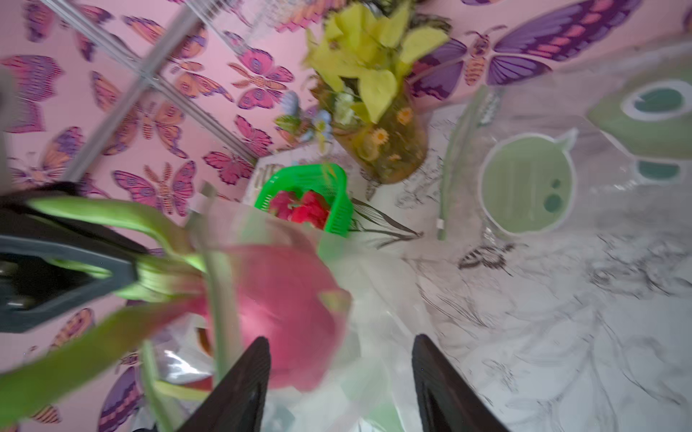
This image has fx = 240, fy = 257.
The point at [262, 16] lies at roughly 50.2 centimetres from the camera.
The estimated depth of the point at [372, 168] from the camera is 49.1 centimetres.
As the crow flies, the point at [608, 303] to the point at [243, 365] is 38.6 centimetres.
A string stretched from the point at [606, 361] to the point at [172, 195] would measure 98.5 centimetres.
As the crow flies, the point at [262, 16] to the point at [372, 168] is 37.2 centimetres.
